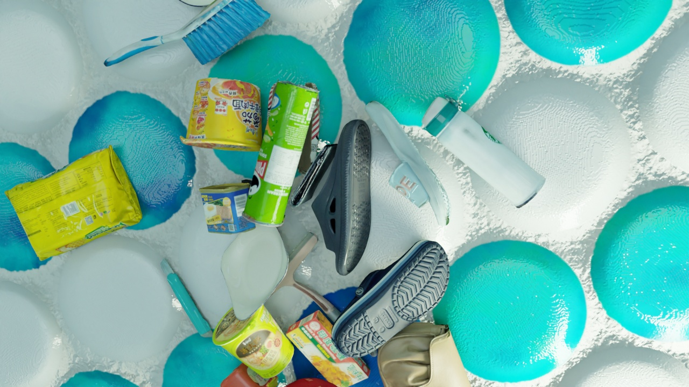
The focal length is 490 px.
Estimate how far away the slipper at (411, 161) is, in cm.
83.3
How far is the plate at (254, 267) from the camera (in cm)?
88.9
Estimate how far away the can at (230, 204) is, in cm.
89.4
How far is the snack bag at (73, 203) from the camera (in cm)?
94.8
